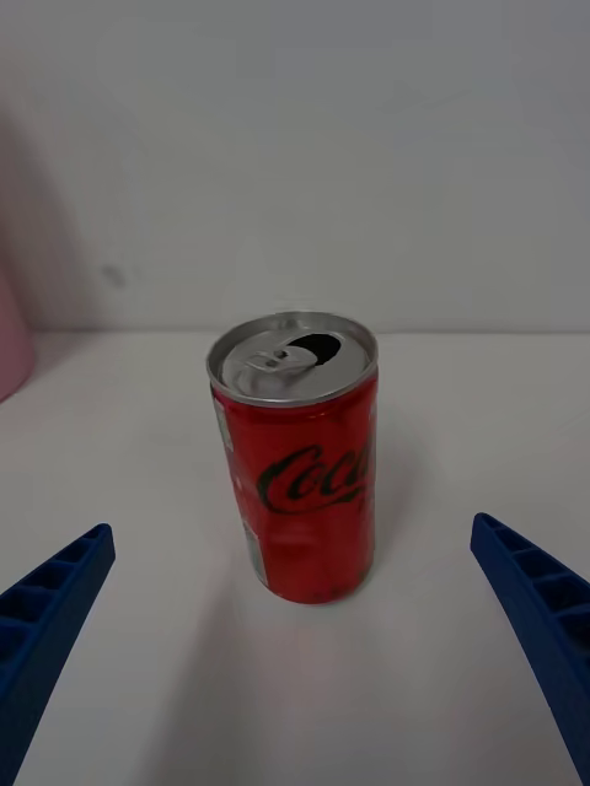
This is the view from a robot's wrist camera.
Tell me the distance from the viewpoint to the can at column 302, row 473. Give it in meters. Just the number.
0.145
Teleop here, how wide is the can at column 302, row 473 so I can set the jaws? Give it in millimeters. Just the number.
49
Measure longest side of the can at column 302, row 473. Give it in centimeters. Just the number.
11.1
